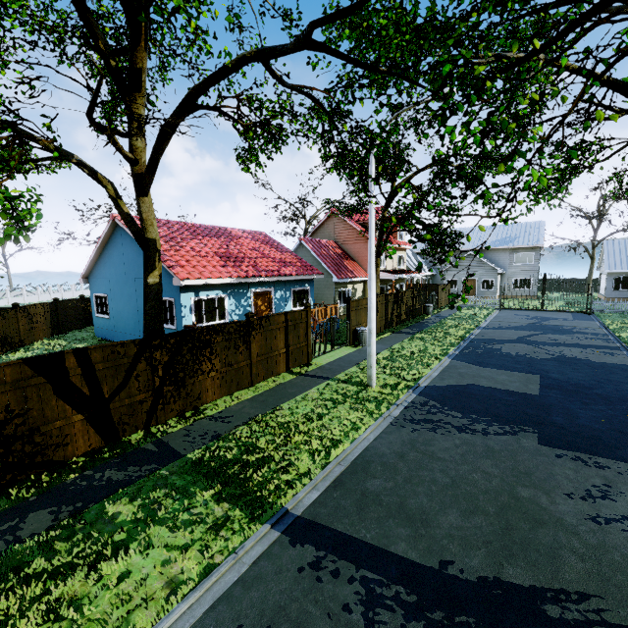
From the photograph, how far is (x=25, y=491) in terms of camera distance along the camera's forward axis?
607cm

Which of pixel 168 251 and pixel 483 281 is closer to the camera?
pixel 168 251

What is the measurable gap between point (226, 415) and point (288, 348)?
422 centimetres

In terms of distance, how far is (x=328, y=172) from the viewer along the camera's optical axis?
2225 cm

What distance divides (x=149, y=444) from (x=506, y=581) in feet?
24.1

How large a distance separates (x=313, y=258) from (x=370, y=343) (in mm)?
15435

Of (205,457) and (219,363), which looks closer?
(205,457)

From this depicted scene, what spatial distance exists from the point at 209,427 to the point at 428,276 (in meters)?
39.2

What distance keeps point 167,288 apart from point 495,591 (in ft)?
47.3

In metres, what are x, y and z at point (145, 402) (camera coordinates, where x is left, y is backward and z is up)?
(4.37, -8.15, -2.30)

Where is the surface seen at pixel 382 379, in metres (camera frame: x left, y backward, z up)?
(-2.57, -11.83, -2.46)

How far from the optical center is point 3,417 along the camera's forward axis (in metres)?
5.97

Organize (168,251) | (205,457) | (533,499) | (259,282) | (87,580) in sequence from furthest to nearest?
(259,282) > (168,251) > (205,457) > (533,499) > (87,580)

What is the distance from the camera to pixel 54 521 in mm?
5309

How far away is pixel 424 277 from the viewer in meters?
40.8

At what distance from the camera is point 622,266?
107ft

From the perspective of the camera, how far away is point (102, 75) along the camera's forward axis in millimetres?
6102

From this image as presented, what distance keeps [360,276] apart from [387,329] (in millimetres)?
7199

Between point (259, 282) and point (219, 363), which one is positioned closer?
point (219, 363)

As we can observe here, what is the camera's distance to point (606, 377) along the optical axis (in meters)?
11.8

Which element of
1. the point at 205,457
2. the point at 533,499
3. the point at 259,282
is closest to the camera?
the point at 533,499

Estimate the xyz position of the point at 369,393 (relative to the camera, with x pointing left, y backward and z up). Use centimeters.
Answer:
(-186, -1052, -268)

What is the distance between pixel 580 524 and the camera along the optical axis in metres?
5.11
